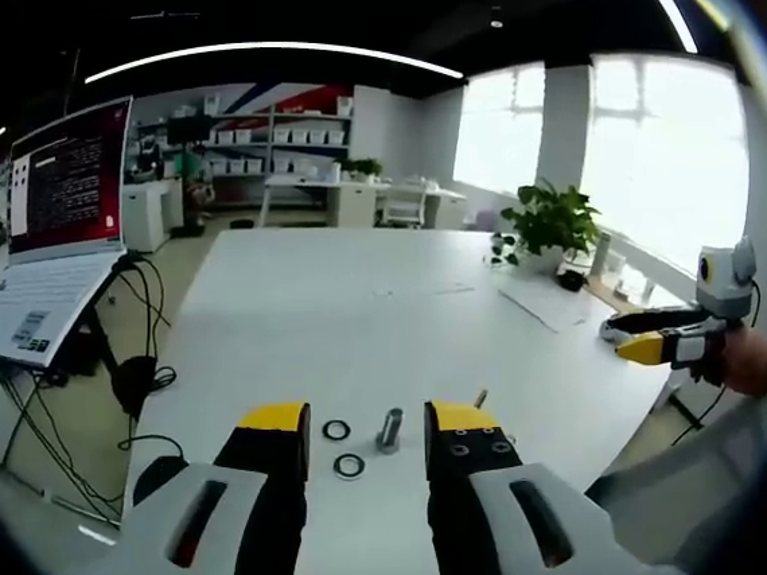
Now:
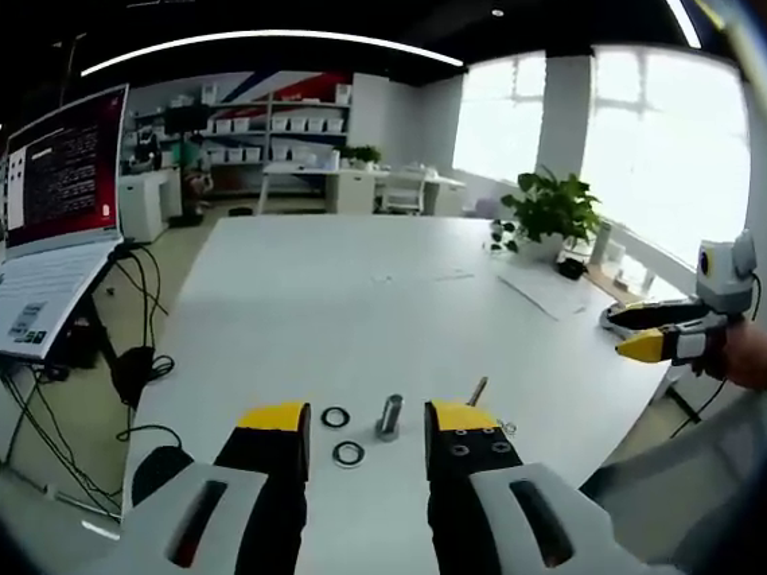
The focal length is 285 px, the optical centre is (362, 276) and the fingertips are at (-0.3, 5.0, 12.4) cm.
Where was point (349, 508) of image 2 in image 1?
[349, 517]
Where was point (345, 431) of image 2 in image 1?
[346, 444]
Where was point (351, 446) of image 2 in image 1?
[352, 458]
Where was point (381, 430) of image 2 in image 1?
[382, 442]
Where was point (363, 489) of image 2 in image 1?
[364, 499]
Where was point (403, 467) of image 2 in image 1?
[403, 478]
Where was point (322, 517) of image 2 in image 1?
[322, 522]
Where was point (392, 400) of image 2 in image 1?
[392, 414]
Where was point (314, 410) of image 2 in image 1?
[314, 414]
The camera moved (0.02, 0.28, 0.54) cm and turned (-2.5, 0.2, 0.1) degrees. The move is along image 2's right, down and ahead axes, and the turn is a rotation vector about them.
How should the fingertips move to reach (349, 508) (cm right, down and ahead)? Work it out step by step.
Same point in image 1: (349, 517)
Lens distortion: too large to triangulate
Depth by eye ~ 21.9 cm
Right of the camera ~ -1.4 cm
Down from the camera ~ 23.7 cm
Offset = (right, down, depth) - fingertips = (-1.4, 23.7, 21.9) - (-0.3, 5.0, 12.4) = (-1.1, 18.7, 9.5) cm
Between the fingers? no
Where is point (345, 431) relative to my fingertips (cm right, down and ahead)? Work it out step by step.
Same point in image 1: (346, 444)
Lens distortion: too large to triangulate
Depth by eye ~ 31.0 cm
Right of the camera ~ -2.1 cm
Down from the camera ~ 18.9 cm
Offset = (right, down, depth) - fingertips = (-2.1, 18.9, 31.0) - (-0.3, 5.0, 12.4) = (-1.8, 13.9, 18.6) cm
Between the fingers? no
